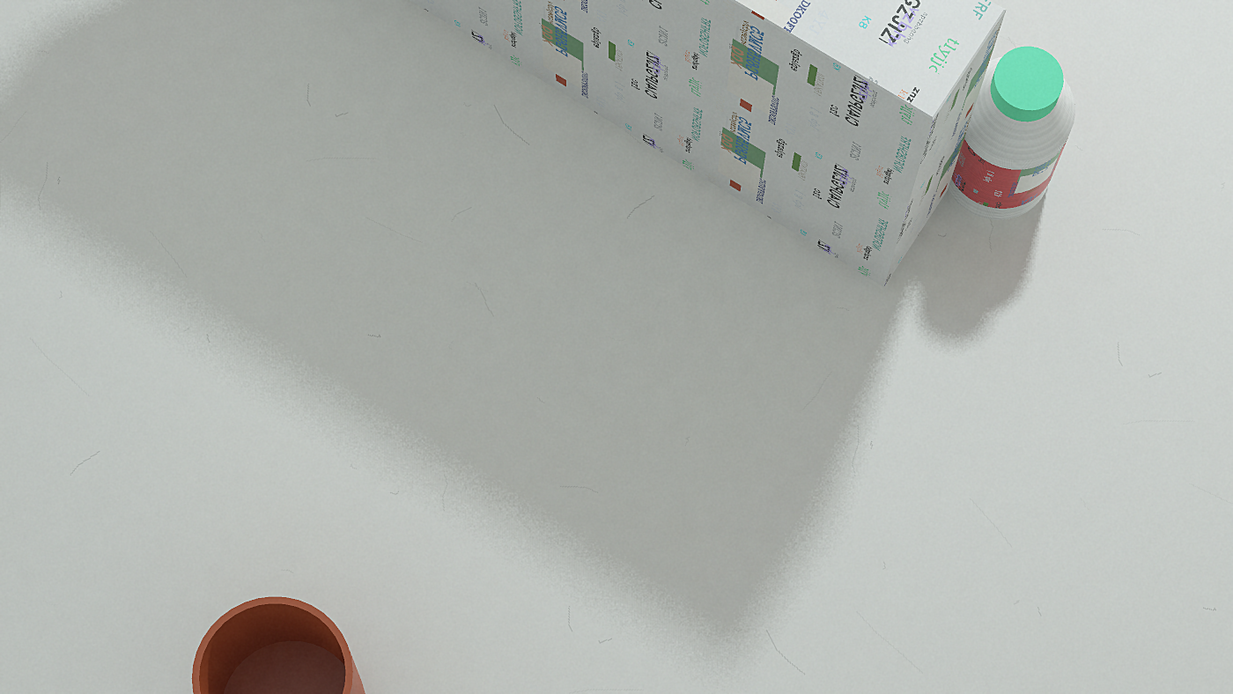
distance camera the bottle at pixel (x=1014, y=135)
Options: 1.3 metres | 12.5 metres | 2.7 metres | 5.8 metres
1.3 metres

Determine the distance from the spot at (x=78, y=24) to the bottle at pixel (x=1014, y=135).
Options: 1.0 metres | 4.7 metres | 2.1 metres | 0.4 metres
0.4 metres

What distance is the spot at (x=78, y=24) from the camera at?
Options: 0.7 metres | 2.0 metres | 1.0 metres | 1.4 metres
1.4 metres

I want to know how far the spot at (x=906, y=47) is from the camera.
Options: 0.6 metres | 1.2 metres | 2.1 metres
1.2 metres

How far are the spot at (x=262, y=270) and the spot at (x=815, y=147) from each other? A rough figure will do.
0.3 metres.

